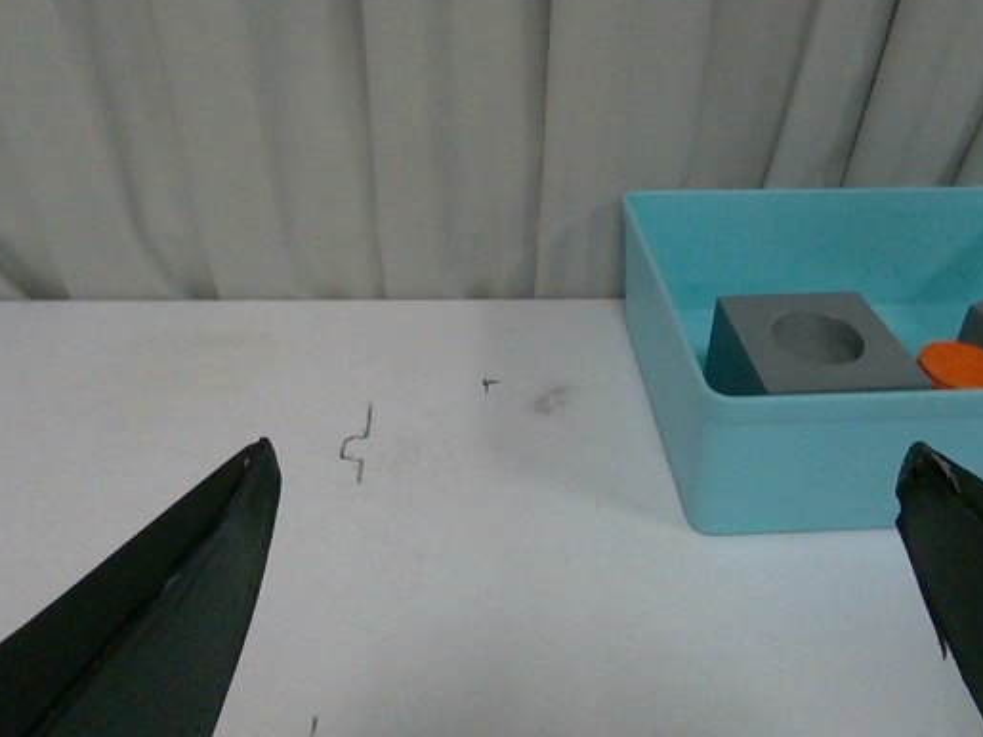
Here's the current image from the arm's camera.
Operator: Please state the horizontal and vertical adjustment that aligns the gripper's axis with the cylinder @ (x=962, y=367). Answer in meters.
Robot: right by 0.240 m, down by 0.172 m
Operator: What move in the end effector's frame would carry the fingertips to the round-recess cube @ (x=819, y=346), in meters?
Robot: right by 0.173 m, down by 0.176 m, forward by 0.283 m
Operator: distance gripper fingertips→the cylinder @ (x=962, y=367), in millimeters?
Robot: 391 mm
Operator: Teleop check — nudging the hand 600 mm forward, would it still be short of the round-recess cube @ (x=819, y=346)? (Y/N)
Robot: N
